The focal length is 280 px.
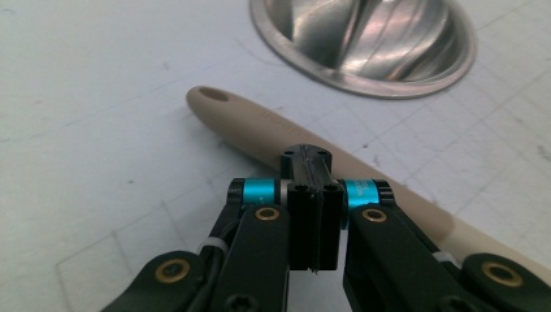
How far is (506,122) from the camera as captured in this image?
0.152 metres

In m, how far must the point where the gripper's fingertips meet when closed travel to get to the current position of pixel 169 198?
0.053

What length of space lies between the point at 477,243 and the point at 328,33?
130 mm

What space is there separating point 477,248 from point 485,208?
0.109 feet

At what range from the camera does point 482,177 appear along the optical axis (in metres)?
0.133

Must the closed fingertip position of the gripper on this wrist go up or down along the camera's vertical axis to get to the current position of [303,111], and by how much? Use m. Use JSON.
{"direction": "up", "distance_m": 0.030}

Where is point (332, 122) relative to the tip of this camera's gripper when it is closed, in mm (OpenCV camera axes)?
(18, -24, 27)

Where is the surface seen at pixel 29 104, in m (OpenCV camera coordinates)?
(-0.114, -0.024, 0.129)

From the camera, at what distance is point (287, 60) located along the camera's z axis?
6.13 inches

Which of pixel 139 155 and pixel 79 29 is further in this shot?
pixel 79 29

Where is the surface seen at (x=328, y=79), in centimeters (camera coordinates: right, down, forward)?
(2.8, -4.1, 15.1)

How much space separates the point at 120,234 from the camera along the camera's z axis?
0.345 feet

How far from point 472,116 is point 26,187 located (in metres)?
0.212

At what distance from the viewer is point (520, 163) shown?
0.139 metres

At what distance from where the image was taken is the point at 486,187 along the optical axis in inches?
5.14

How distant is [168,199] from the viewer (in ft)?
0.373

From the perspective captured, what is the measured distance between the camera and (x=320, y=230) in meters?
0.071

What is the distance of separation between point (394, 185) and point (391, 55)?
0.295ft

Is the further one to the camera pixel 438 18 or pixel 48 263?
pixel 438 18

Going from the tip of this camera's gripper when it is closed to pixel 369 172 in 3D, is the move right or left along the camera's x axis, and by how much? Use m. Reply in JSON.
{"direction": "right", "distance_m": 0.026}

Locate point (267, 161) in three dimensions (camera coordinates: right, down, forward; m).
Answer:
(-0.003, 0.002, 0.105)

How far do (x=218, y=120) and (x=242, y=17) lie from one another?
96 millimetres

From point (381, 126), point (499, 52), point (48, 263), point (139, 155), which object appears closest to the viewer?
point (48, 263)

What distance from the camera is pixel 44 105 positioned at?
129mm

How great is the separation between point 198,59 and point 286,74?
4.9 centimetres

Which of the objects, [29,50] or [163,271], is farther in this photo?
[29,50]

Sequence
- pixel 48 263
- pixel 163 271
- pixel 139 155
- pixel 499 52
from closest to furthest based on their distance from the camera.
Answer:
pixel 163 271 → pixel 48 263 → pixel 139 155 → pixel 499 52
